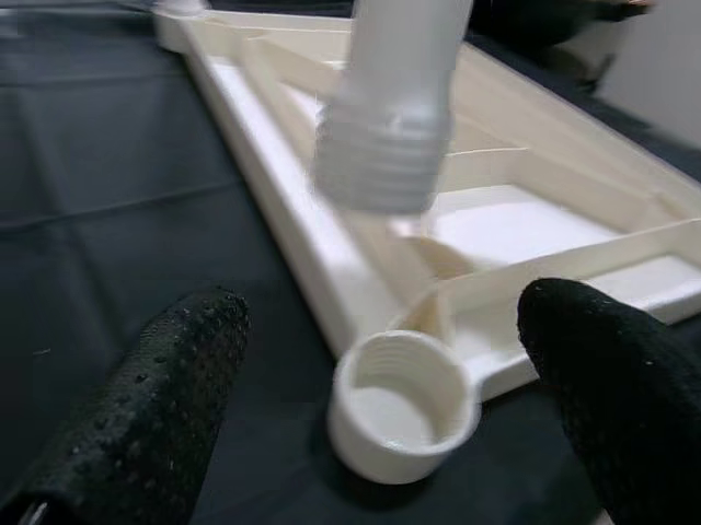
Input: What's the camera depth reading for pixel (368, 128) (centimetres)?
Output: 15.7
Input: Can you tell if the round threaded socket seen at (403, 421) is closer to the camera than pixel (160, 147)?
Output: yes
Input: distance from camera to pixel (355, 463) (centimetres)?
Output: 17.8
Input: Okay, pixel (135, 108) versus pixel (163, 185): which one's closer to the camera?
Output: pixel (163, 185)
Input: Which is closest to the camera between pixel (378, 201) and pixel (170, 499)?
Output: pixel (170, 499)
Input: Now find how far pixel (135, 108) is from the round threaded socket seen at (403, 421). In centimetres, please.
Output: 32.7
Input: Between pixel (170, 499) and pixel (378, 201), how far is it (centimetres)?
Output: 12.4
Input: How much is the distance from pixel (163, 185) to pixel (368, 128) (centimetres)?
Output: 19.2
